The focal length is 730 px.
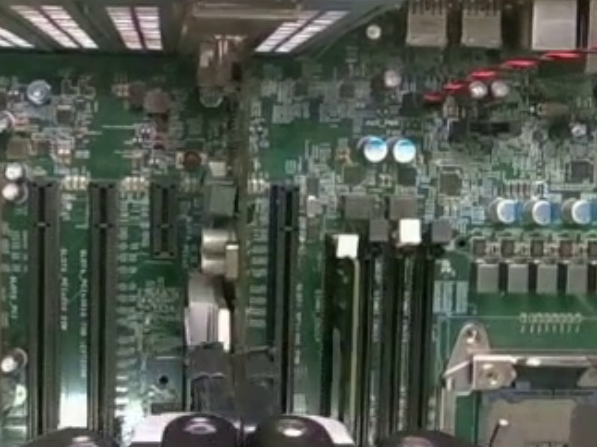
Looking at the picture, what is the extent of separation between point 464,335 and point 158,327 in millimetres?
107

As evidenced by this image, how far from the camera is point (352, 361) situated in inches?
10.28

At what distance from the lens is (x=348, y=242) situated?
0.783 feet

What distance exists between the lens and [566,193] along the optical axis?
270 millimetres

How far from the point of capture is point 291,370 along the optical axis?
0.26 meters

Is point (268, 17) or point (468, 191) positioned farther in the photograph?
point (468, 191)

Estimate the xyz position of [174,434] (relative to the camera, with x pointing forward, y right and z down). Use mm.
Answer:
(110, -19, 32)

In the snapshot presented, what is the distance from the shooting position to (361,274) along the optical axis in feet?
0.84

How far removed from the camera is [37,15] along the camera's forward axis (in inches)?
6.18

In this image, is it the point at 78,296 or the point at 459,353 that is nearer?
the point at 78,296

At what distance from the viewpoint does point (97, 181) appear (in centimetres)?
24.1

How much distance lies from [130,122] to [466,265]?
12.7 centimetres

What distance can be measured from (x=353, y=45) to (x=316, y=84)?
18mm

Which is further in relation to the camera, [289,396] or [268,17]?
[289,396]

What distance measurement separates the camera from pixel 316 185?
255mm

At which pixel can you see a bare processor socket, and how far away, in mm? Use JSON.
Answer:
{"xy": [549, 388], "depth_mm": 276}

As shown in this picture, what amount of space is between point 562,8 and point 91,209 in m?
0.16

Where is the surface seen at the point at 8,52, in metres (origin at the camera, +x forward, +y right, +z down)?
(0.231, -0.098, -0.057)
